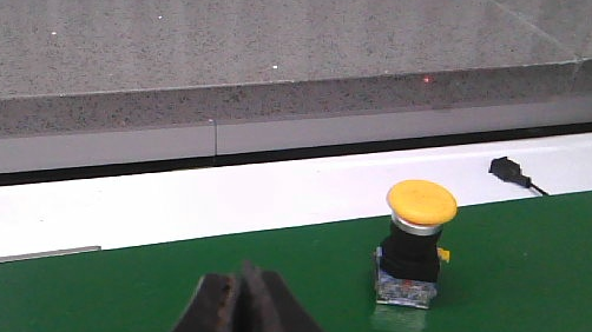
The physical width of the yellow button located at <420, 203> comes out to 36 mm.
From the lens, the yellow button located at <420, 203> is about 321 mm away.
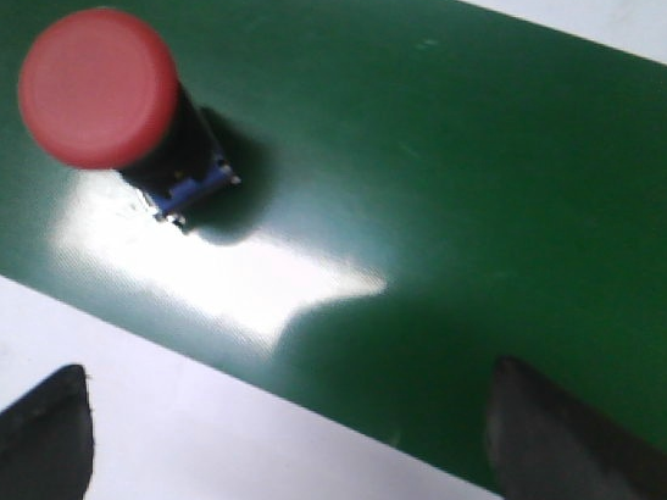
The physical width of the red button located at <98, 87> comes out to 36 mm.
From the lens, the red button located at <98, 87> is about 133 mm away.
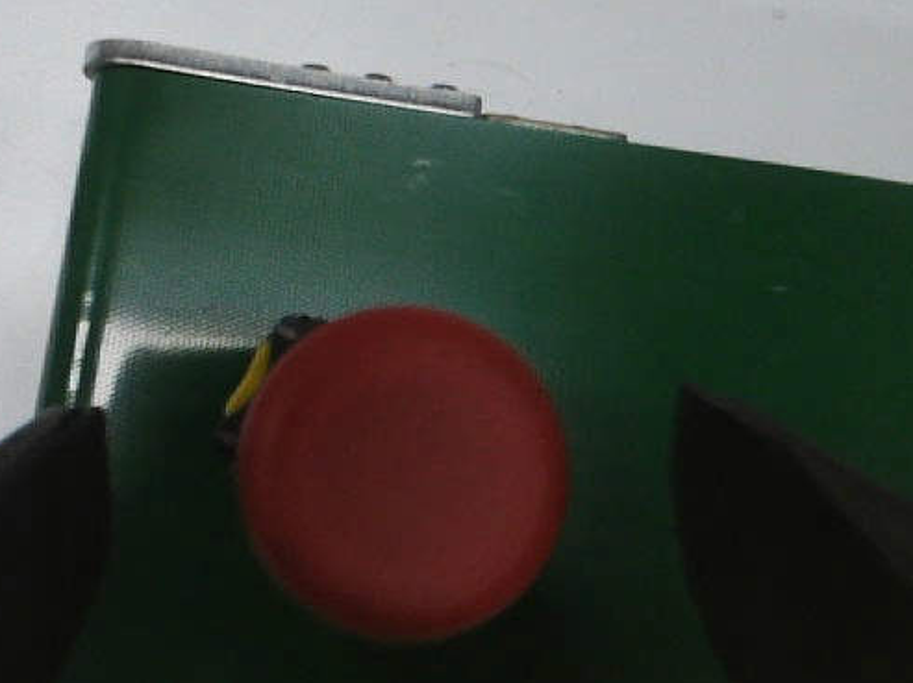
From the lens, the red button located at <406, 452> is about 113 mm away.
